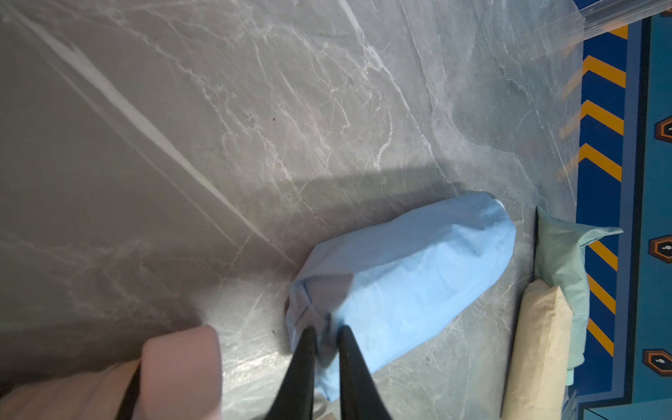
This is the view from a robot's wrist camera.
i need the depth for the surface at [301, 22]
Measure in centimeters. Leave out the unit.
12.8
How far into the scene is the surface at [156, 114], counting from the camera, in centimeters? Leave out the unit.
9.5
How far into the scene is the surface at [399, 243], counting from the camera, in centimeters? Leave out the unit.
12.5
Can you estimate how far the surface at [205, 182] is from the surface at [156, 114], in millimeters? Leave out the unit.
30
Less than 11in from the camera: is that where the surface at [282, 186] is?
yep
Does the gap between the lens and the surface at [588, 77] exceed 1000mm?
nope
